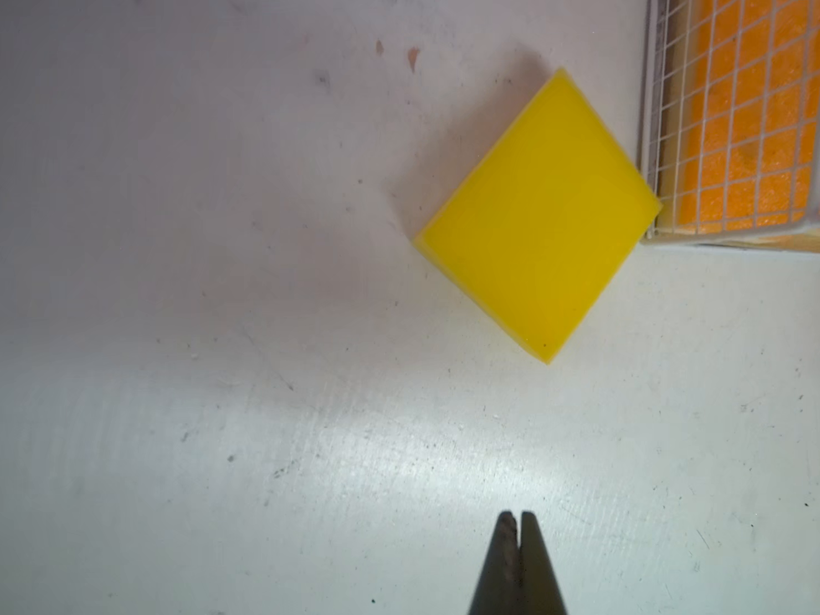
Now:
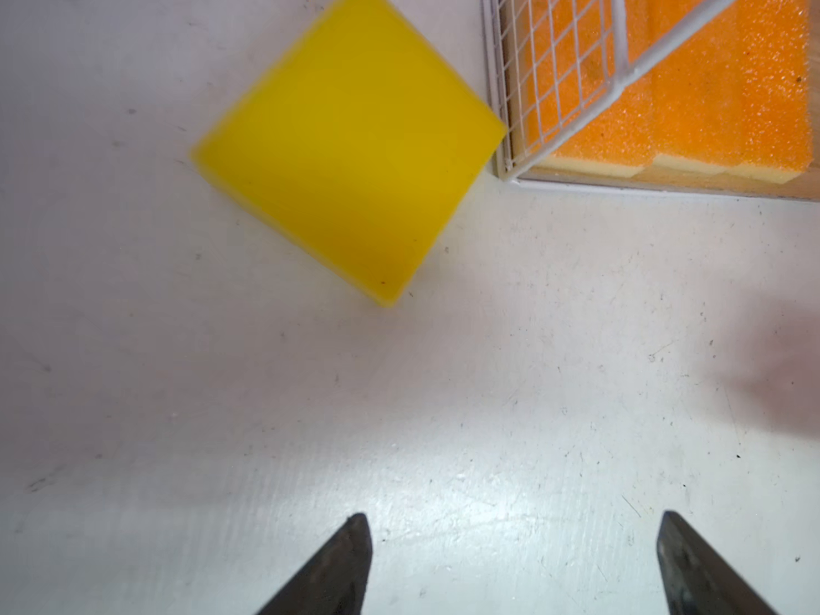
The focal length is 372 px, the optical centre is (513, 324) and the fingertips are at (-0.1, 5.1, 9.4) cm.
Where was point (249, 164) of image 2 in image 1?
[458, 245]
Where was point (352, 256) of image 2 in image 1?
[523, 323]
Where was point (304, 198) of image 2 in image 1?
[494, 274]
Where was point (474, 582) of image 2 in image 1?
[566, 583]
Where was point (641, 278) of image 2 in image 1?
[747, 333]
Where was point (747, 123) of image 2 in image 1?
out of view
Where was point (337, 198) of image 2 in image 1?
[518, 274]
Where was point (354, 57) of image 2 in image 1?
[546, 145]
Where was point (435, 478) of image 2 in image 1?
[547, 497]
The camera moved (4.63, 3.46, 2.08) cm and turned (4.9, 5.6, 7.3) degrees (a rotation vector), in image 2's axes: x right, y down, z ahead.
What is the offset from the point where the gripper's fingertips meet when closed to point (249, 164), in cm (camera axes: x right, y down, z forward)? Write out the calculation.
Same point in image 1: (458, 245)
Lens distortion: small
With the camera's turn undone = (458, 245) rotated by (-4.9, -5.6, -7.3) degrees = (414, 286)
Parallax in x = 414 - 249 = 165 px
Pixels from centre = 414 - 513 = -99 px
Depth = (focal length * move right - pixels from centre * move ahead) / parallax = (372 * 4.63 - (-99) * 2.08) / 165 = (1722.36 - (-205.92)) / 165 = 1928.28 / 165 = 11.7 cm
Right of the camera: about -8.4 cm
Down from the camera: about -4.7 cm
Offset = (right, down, depth) - fingertips = (-8.4, -4.7, 11.7) - (-0.1, 5.1, 9.4) = (-8.3, -9.8, 2.3) cm
Is that point where the fingertips would close? no
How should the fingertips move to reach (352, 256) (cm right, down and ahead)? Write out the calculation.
Same point in image 1: (523, 323)
Lens distortion: small
With the camera's turn undone = (523, 323) rotated by (-4.9, -5.6, -7.3) degrees = (488, 356)
Parallax in x = 488 - 352 = 136 px
Pixels from centre = 488 - 513 = -25 px
Depth = (focal length * move right - pixels from centre * move ahead) / parallax = (372 * 4.63 - (-25) * 2.08) / 136 = (1722.36 - (-52)) / 136 = 1774.36 / 136 = 13.0 cm
Right of the camera: about -5.7 cm
Down from the camera: about -2.2 cm
Offset = (right, down, depth) - fingertips = (-5.7, -2.2, 13.0) - (-0.1, 5.1, 9.4) = (-5.6, -7.3, 3.6) cm
Is that point where the fingertips would close? no
